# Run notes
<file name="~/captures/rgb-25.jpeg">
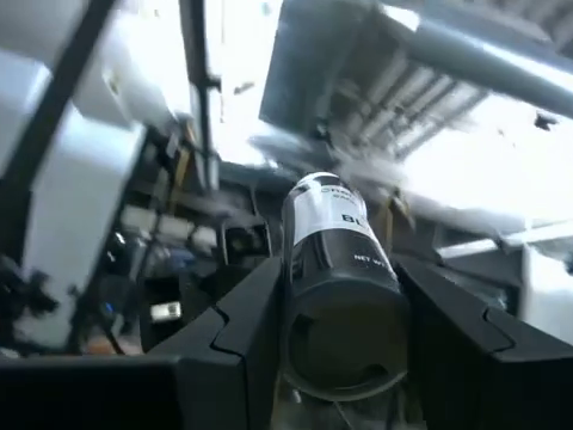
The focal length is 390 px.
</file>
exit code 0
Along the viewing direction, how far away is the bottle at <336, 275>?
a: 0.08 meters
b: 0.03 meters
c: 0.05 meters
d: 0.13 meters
a
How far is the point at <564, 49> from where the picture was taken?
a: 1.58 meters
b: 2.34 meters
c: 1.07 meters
b
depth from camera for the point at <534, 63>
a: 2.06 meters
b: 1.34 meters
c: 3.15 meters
a
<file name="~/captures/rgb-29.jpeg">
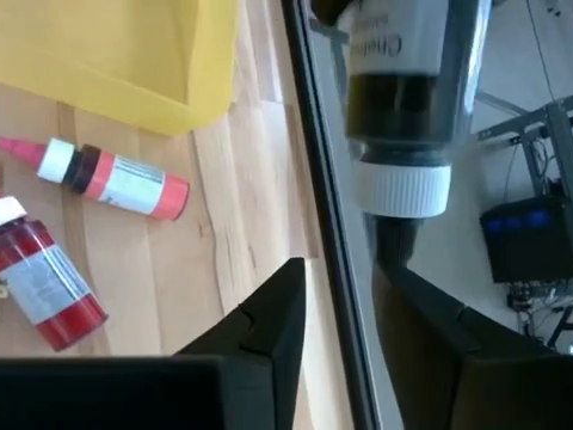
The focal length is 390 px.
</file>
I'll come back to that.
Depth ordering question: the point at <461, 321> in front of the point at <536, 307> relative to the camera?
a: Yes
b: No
a
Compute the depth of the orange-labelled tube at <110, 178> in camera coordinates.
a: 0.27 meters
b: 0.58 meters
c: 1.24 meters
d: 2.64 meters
a
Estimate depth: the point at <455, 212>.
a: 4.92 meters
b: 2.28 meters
b
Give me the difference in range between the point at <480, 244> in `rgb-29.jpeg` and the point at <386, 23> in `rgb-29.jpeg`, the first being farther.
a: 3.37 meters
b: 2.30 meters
b
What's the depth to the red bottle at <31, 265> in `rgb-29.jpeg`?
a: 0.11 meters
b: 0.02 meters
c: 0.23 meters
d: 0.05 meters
c
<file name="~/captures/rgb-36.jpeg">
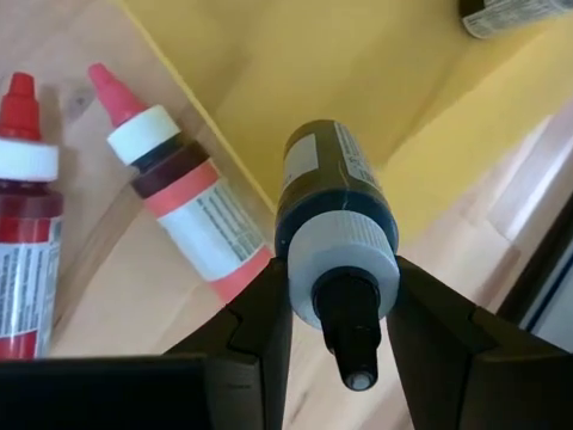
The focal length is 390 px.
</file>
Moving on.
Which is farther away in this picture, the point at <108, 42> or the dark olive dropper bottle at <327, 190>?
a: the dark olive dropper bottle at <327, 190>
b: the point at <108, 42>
b
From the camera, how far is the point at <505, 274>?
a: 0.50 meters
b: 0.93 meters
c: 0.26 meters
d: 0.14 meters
c
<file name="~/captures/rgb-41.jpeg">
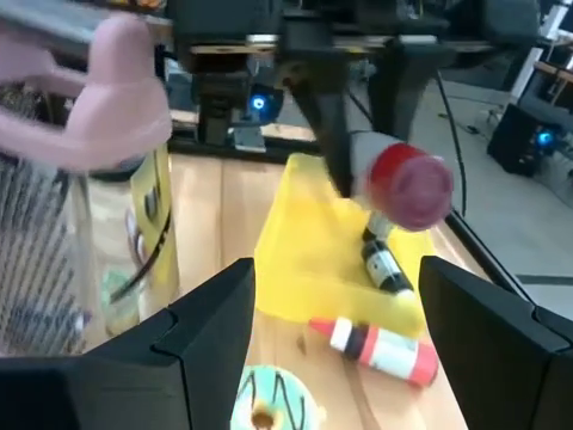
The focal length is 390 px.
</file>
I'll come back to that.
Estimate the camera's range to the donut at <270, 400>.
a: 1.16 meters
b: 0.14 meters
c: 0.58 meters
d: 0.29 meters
d
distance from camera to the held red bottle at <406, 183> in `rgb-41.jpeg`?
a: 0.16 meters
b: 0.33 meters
a
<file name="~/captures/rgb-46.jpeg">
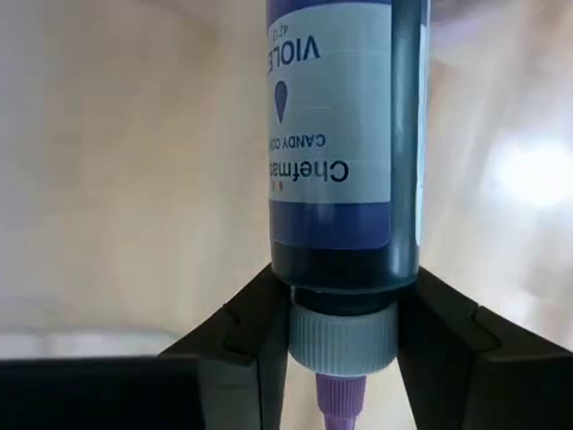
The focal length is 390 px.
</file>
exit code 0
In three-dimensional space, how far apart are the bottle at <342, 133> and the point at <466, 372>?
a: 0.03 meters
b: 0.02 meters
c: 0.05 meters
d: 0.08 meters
c
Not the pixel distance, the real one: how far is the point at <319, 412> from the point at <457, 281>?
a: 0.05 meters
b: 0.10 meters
b
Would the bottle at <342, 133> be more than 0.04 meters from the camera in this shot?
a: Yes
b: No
a
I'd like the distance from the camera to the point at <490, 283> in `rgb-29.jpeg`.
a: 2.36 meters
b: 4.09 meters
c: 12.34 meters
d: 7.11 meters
a
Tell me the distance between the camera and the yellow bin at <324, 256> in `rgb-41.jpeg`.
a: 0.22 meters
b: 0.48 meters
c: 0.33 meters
b
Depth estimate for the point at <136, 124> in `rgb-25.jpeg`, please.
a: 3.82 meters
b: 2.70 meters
a
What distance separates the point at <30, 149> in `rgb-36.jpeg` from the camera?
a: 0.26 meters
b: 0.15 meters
b
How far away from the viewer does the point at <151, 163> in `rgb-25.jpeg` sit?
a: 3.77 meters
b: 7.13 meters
a
